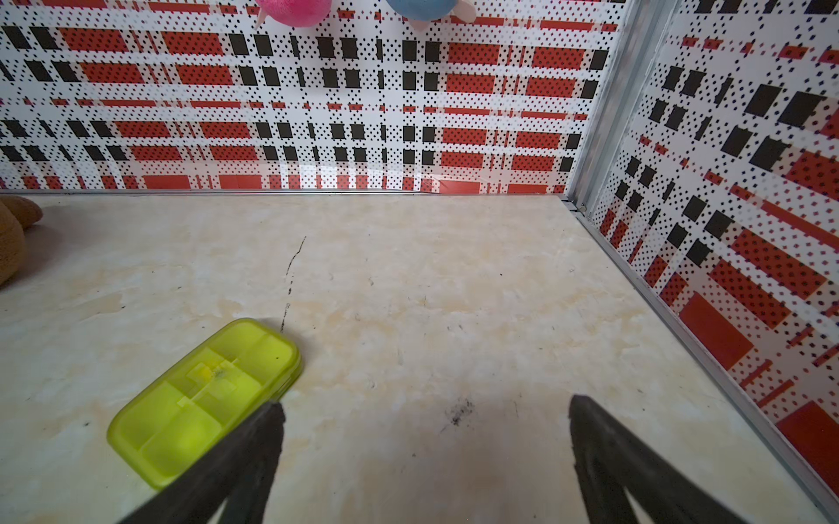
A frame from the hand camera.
gripper advance to level with the translucent yellow pillbox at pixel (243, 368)	8.4 cm
the translucent yellow pillbox horizontal offset from tool tip	left 12.3 cm
